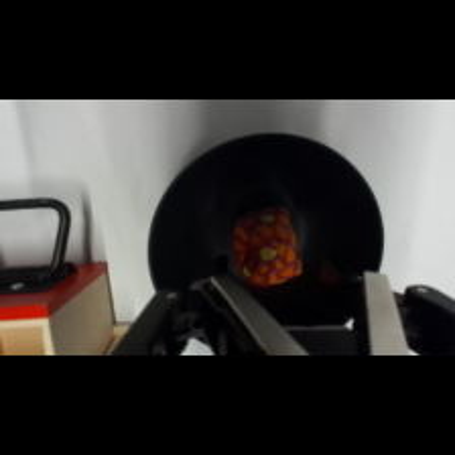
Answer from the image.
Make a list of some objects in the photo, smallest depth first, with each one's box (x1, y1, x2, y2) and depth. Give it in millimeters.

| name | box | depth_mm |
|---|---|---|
| wooden box with red lid | [0, 264, 114, 355] | 183 |
| black bowl | [148, 134, 384, 290] | 210 |
| orange patterned bean bag | [234, 207, 303, 286] | 212 |

